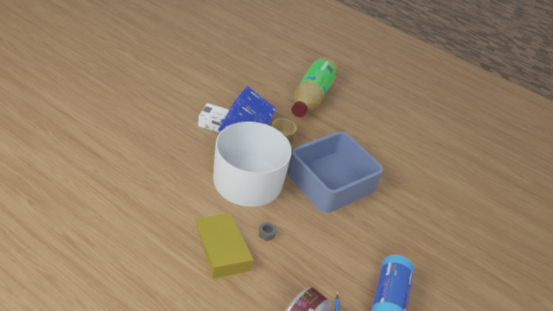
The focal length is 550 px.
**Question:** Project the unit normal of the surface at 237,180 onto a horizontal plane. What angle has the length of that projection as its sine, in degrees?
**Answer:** 89

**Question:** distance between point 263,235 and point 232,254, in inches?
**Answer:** 3

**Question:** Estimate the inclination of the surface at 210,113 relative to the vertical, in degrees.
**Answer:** 90

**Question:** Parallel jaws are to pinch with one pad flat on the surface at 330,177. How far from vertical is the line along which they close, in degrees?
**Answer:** 0

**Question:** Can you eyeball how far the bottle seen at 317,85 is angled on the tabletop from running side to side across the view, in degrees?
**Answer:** 68

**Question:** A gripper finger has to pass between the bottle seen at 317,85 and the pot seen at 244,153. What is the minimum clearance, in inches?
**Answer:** 5

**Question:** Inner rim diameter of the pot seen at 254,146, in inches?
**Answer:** 5

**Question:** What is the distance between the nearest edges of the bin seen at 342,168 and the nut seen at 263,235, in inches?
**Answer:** 4

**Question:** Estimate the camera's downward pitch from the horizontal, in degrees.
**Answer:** 42

